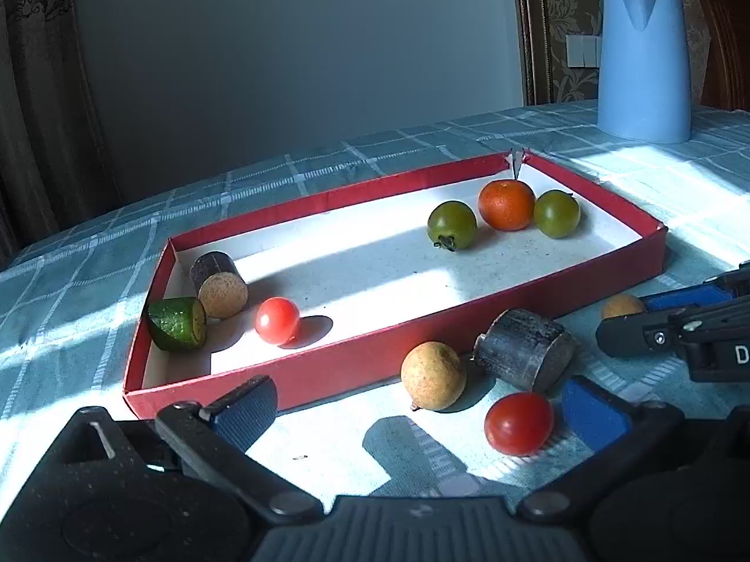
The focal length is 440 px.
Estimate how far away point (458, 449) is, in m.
0.168
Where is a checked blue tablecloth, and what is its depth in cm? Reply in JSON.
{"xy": [723, 177], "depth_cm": 39.4}
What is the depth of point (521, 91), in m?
1.081
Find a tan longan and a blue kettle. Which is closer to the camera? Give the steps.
Tan longan: at (433, 376), depth: about 18.0 cm
Blue kettle: at (644, 60), depth: about 49.1 cm
Comparison: 18.0 < 49.1
Closer to the camera: tan longan
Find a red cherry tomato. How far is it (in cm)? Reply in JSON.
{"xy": [519, 423], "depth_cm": 15.5}
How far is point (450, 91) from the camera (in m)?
1.132
